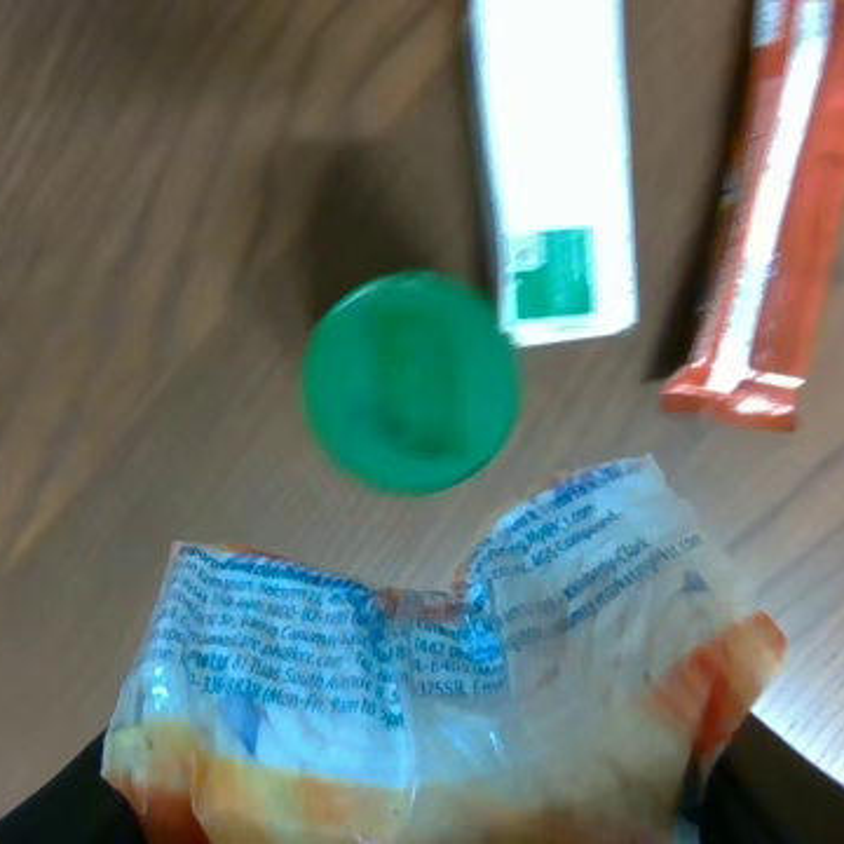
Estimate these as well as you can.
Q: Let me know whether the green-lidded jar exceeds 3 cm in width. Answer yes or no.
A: yes
